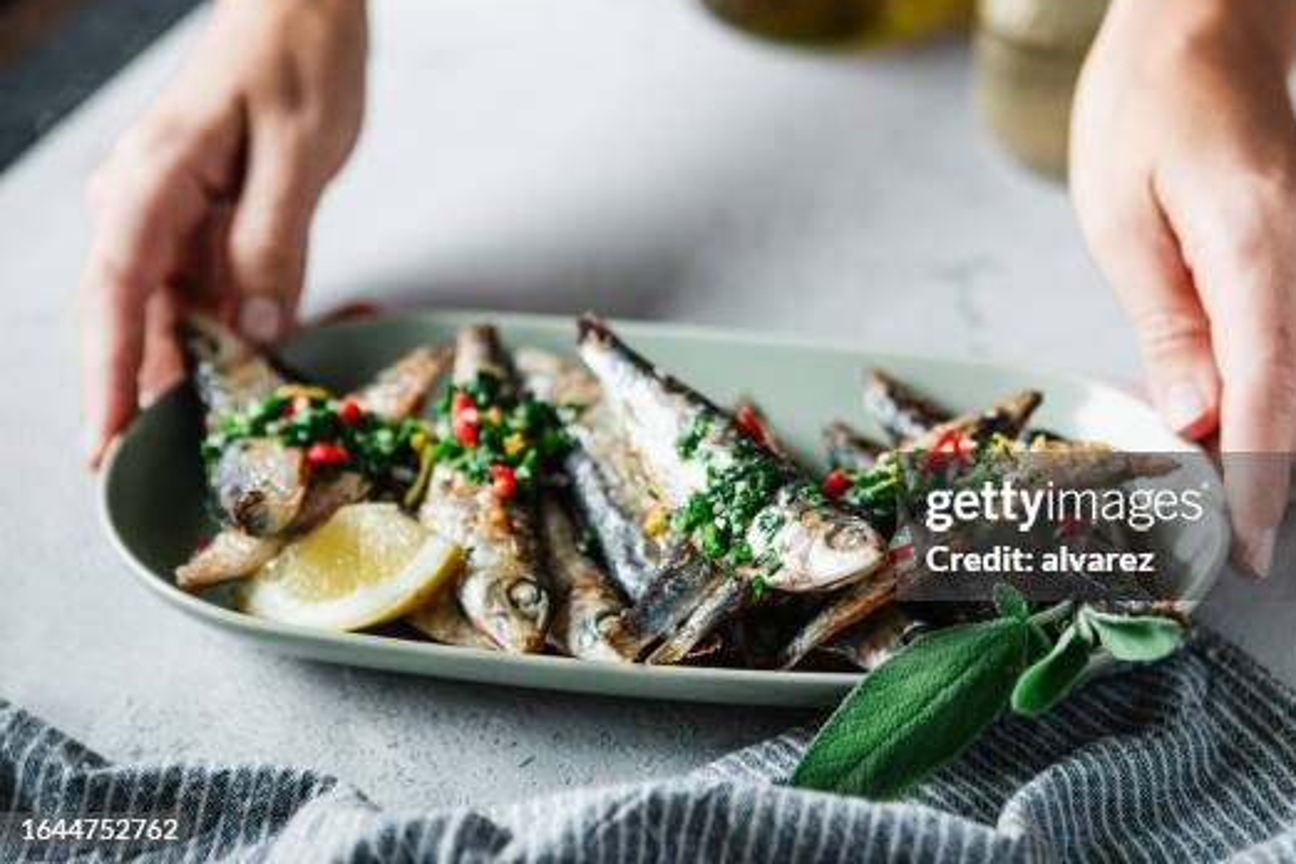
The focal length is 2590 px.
**Question:** What is the longest dimension of the oval ceramic platter at [706, 361]?
**Answer:** 32.2 centimeters

**Question:** which one closer to camera, the oval ceramic platter at [706, 361] or the sage leaf sprig at [969, 691]?
**Answer:** the sage leaf sprig

**Question:** So how far is the glass jar at [1046, 8] from the sage leaf sprig at [969, 691]?
**Answer:** 30.9 centimeters

